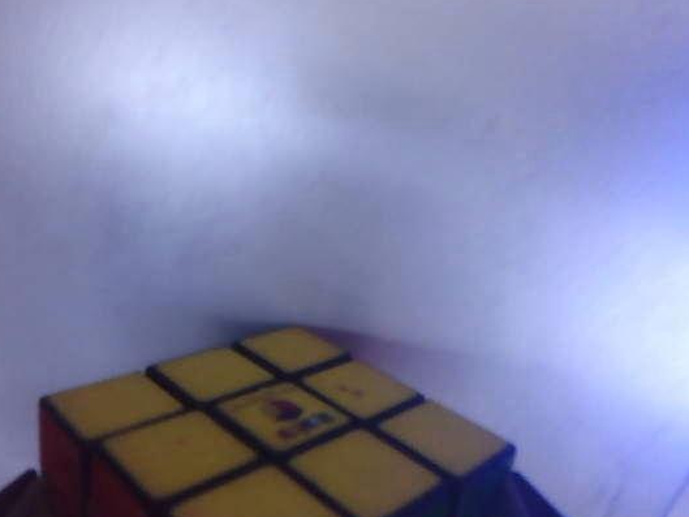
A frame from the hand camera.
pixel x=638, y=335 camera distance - 13.0cm
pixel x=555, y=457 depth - 14.1cm
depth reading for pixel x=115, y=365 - 14.1cm
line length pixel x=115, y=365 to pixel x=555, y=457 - 10.6cm
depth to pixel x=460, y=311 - 13.1cm
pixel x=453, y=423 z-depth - 10.6cm
